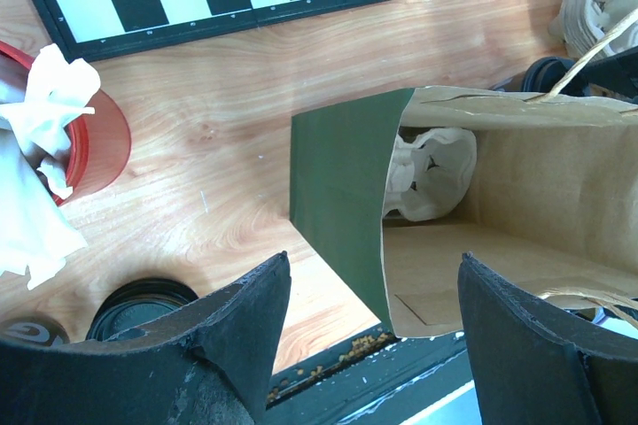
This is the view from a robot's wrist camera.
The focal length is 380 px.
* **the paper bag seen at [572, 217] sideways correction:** Right 164 millimetres
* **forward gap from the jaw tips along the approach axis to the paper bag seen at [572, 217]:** 120 millimetres
